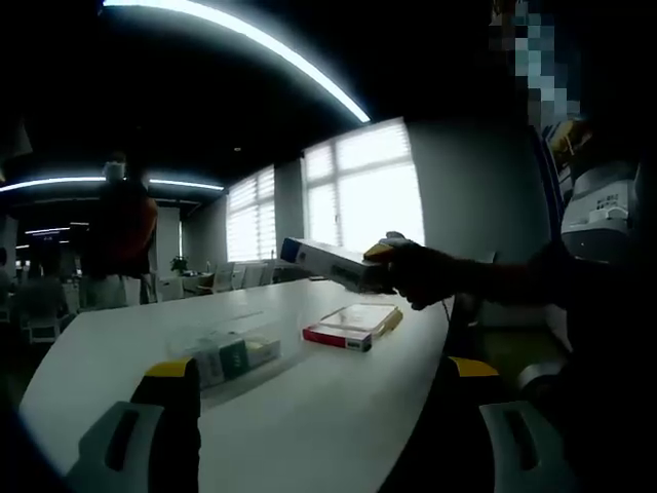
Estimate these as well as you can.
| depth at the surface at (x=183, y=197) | 5119 millimeters. |
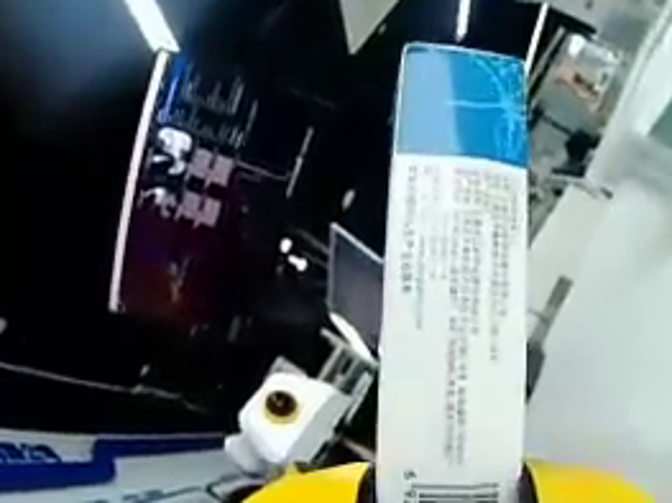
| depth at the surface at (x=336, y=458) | 382 millimeters. |
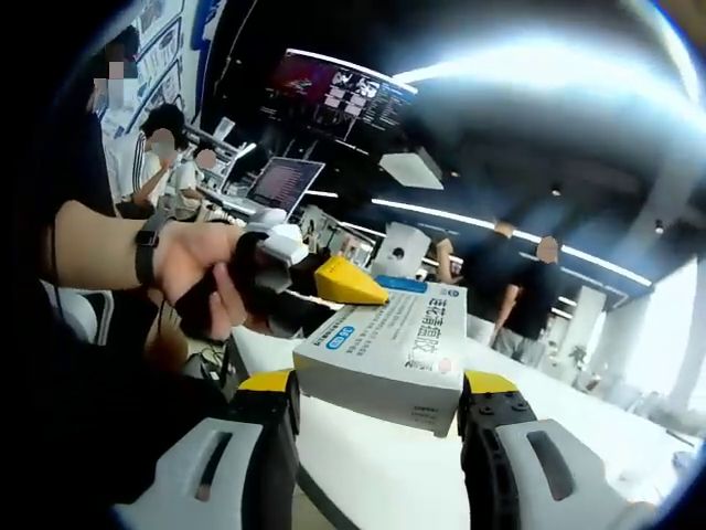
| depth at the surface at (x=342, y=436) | 161 millimeters. |
